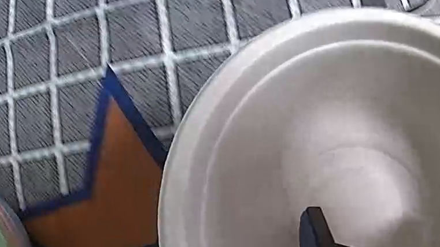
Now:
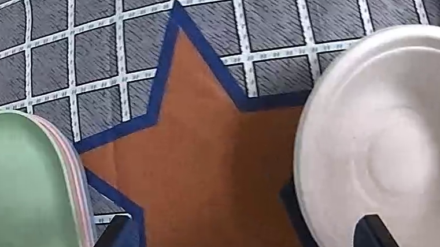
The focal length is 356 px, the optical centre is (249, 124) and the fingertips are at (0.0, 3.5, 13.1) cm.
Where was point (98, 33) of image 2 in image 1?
[34, 99]
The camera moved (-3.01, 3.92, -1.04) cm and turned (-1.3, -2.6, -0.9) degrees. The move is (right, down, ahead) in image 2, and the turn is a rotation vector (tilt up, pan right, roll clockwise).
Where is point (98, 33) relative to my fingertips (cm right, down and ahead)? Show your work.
Match in image 1: (34, 99)
Lens distortion: too large to triangulate
Depth ≈ 22.2 cm
Right of the camera ≈ -10.4 cm
Down from the camera ≈ -6.3 cm
From the fingertips = (right, down, depth) - fingertips = (-10.4, -6.3, 22.2) - (0.0, 3.5, 13.1) = (-10.4, -9.8, 9.1) cm
Between the fingers? no
